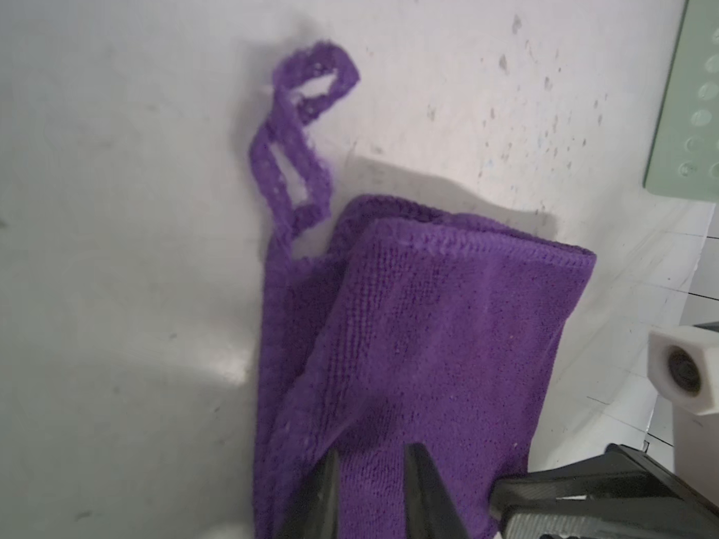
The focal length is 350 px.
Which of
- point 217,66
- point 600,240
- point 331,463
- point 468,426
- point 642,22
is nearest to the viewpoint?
point 217,66

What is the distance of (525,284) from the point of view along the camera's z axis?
0.133m

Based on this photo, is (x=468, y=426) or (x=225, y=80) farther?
(x=468, y=426)

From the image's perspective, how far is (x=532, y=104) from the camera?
0.130m

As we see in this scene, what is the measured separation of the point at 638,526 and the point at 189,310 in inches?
7.30

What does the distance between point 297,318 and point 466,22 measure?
0.297ft

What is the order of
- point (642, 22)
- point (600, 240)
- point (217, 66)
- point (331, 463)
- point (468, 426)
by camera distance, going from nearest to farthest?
point (217, 66)
point (331, 463)
point (468, 426)
point (642, 22)
point (600, 240)

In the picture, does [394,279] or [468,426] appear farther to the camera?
[468,426]

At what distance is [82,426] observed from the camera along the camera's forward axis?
0.062 m

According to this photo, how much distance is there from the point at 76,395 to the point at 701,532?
0.205 m

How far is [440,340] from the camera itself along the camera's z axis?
0.110 metres

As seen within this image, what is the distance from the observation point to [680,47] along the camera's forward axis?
0.723ft

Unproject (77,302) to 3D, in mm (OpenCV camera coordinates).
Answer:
(-47, 5, 57)

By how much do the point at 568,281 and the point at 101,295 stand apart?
0.542 ft

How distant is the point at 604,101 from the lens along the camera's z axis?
0.172m

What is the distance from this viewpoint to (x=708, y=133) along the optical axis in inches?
8.48

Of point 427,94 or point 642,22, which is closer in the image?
point 427,94

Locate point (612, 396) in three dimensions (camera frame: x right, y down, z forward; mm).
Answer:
(248, 117, 346)

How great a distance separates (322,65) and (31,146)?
5.2cm

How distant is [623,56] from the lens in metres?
0.175

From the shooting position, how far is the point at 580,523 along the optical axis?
6.05 inches

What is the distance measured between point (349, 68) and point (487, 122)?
5.8cm

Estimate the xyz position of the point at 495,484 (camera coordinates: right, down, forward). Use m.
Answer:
(0.067, 0.099, 0.172)
